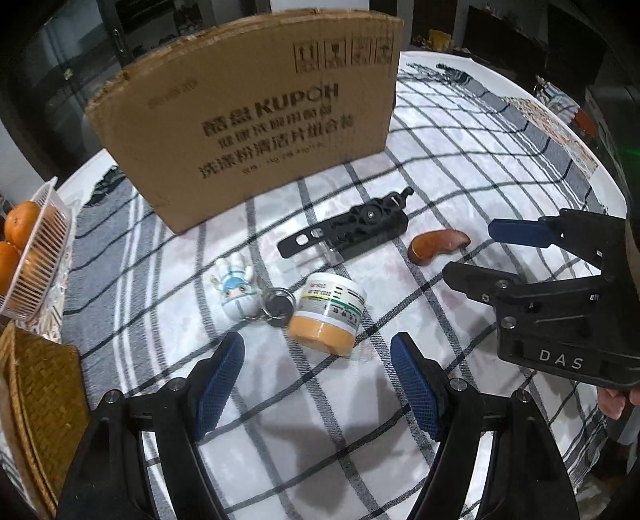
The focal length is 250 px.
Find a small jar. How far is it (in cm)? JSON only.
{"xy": [325, 320], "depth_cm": 12.7}
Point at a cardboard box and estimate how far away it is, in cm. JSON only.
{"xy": [252, 105], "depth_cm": 13.3}
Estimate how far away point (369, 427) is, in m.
0.133
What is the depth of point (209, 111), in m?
0.122
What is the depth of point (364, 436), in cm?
13.0
